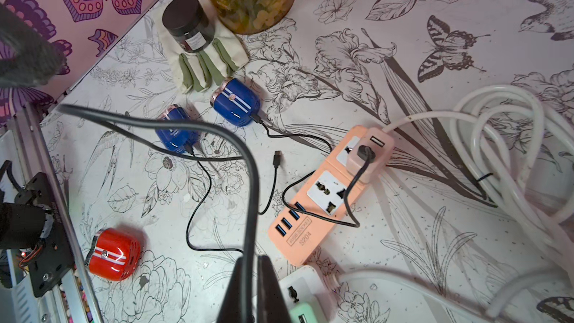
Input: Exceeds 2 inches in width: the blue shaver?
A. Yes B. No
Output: A
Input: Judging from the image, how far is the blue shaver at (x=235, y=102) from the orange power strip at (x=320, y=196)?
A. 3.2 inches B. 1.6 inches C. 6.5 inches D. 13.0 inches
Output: C
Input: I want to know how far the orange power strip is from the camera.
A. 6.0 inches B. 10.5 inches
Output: B
